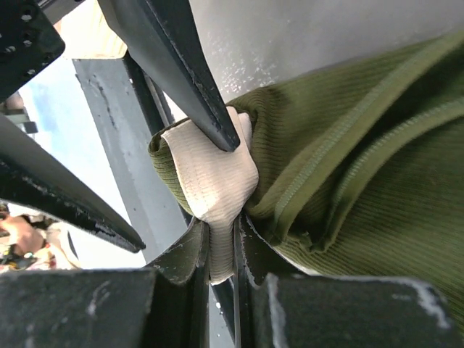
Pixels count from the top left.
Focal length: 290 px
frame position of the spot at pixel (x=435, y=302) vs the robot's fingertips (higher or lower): lower
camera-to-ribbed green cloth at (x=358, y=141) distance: 91 millimetres
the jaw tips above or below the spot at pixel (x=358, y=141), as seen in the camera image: below
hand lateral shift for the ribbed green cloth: right 44 millimetres
